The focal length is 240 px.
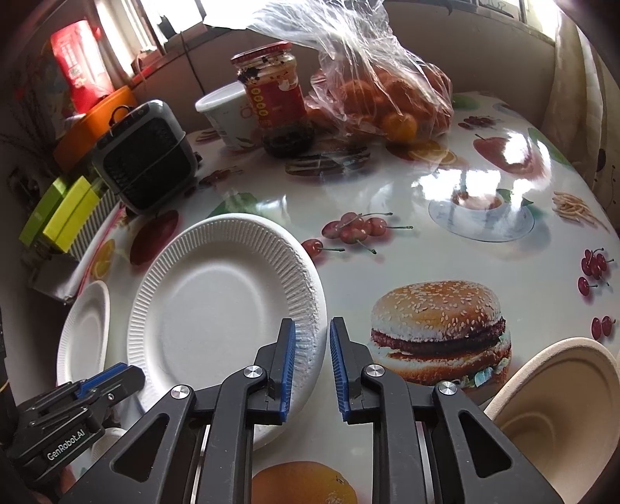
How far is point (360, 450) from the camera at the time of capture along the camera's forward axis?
0.096m

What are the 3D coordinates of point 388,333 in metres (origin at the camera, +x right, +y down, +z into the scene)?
(0.046, 0.041, 0.129)

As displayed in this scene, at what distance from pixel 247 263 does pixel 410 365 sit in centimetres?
12.5

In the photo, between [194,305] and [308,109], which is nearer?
[194,305]

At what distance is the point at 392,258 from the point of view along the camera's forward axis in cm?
15.6

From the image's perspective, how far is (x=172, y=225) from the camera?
24.1 cm

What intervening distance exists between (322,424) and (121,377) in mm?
137

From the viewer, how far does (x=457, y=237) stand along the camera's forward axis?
15.2cm

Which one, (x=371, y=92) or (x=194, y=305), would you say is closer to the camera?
(x=194, y=305)

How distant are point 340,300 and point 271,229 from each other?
2.50 inches

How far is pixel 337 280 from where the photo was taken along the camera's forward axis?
0.511 ft

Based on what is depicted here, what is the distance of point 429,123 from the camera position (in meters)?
0.203

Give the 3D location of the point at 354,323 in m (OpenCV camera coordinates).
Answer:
(0.027, 0.035, 0.138)

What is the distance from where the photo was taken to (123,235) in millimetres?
269

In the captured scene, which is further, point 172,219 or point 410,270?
point 172,219

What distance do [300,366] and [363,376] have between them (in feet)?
0.163

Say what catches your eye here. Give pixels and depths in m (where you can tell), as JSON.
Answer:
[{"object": "red-labelled glass jar", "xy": [275, 97]}, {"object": "beige moulded-pulp bowl", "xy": [562, 418]}, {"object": "glossy fruit-and-burger printed tablecloth", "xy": [445, 232], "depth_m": 0.156}]

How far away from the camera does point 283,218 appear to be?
200mm
